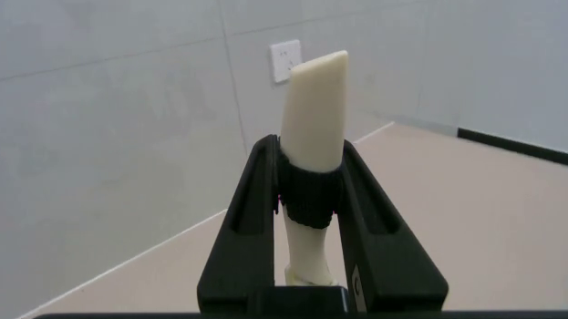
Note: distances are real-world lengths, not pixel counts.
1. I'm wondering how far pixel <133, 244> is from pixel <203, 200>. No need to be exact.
It's about 7in.
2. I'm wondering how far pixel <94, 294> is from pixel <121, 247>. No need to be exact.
It's about 4in.
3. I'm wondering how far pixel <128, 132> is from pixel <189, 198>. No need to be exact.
It's about 8in.
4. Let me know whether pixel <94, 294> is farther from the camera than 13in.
yes
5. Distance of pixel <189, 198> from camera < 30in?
yes
